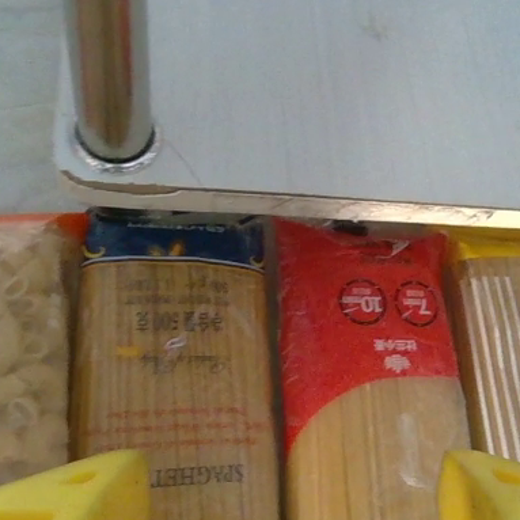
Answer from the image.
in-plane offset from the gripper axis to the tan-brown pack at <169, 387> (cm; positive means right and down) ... (-4.5, 5.1)
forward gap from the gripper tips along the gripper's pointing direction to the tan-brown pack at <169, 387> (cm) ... 9.3
